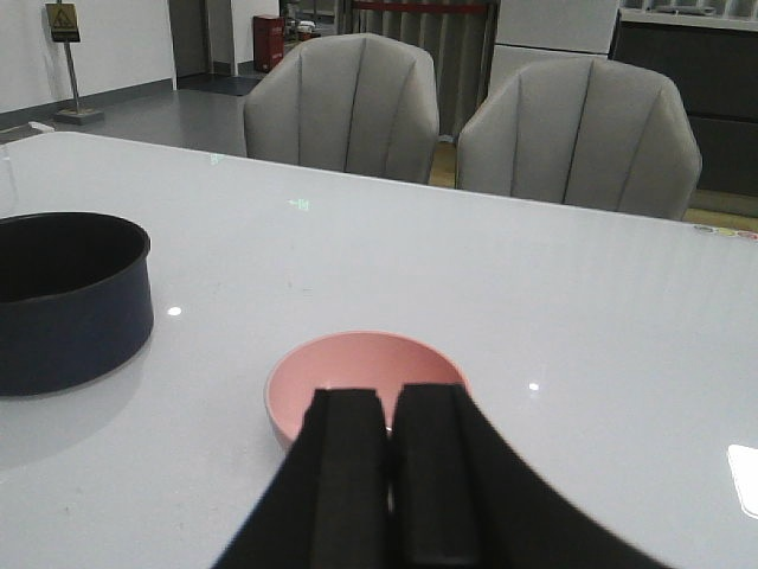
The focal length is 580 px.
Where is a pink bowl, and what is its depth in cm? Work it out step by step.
Pixel: (374, 360)
Edges: (266, 400), (449, 360)
Apparent span = √((449 − 266)² + (400 − 360)²) = 187 px
Physical span ≈ 13.1 cm
Depth = focal length × physical span ÷ apparent span = 580 × 13.1 ÷ 187 = 40.6 cm
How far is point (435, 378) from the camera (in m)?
0.421
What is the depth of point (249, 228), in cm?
75.5
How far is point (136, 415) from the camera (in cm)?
43.4
